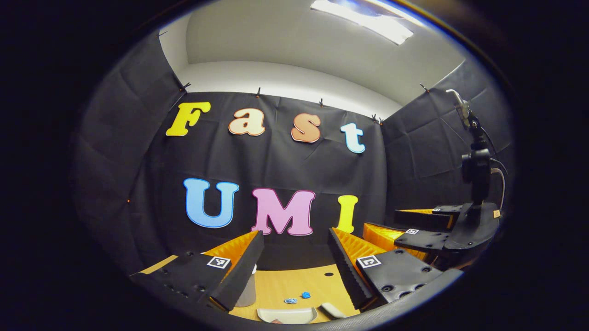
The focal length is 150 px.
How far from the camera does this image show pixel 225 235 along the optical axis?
538 mm

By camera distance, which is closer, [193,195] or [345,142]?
[193,195]

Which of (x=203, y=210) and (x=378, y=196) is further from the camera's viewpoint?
(x=378, y=196)

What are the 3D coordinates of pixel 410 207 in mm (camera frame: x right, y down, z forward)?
(624, 246, 568)

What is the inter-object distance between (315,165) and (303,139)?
0.167m

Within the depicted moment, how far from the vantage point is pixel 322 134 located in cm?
79.4

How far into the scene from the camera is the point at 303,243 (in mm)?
599

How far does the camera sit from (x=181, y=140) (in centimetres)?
61.6

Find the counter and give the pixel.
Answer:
(285,282)

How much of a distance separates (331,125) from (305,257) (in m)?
0.844

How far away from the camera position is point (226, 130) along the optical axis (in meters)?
0.693

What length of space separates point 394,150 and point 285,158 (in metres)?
0.712

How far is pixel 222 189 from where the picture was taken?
1.955 feet

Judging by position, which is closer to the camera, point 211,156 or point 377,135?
point 211,156

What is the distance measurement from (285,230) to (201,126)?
2.487 feet

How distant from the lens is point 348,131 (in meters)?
0.845

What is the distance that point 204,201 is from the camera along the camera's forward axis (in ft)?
1.833

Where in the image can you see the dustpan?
[285,315]

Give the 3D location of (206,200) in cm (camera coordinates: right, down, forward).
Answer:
(-40.1, 17.4, 56.2)
